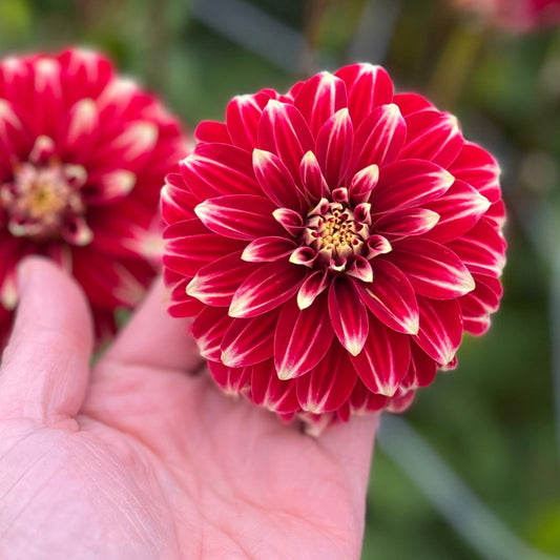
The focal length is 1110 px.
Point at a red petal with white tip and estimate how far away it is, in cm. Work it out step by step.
Location: (302, 337)
Endpoints: (284, 378), (320, 294)
Size in the image = √((320 − 284)² + (378 − 294)²) = 91 px
Actual size ≈ 2.3 cm
Depth = focal length × actual size / size in the image = 1110 × 2.3 / 91 = 28.1 cm
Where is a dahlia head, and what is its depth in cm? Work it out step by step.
Location: (332, 244)
Endpoints: (250, 398), (414, 96)
Size in the image = √((414 − 250)² + (398 − 96)²) = 344 px
Actual size ≈ 8.6 cm
Depth = focal length × actual size / size in the image = 1110 × 8.6 / 344 = 27.8 cm
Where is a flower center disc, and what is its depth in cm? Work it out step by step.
Location: (334, 232)
Endpoints: (309, 213), (360, 252)
Size in the image = √((360 − 309)² + (252 − 213)²) = 64 px
Actual size ≈ 1.6 cm
Depth = focal length × actual size / size in the image = 1110 × 1.6 / 64 = 27.8 cm
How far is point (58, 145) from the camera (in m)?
0.328
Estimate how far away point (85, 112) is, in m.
0.323
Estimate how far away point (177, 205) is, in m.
0.283
